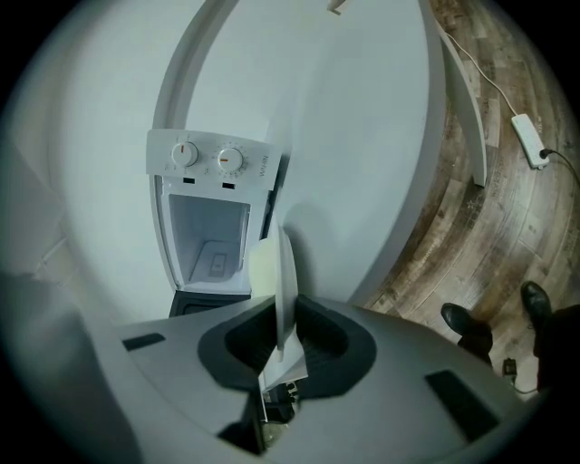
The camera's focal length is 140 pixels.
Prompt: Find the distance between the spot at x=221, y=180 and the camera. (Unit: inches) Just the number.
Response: 8

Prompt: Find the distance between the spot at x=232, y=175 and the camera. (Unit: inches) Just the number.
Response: 8

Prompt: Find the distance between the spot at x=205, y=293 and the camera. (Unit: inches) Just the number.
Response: 14

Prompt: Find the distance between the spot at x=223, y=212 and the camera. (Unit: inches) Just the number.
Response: 21

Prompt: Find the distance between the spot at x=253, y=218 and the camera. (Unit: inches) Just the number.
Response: 12

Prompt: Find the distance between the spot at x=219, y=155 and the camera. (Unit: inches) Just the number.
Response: 7

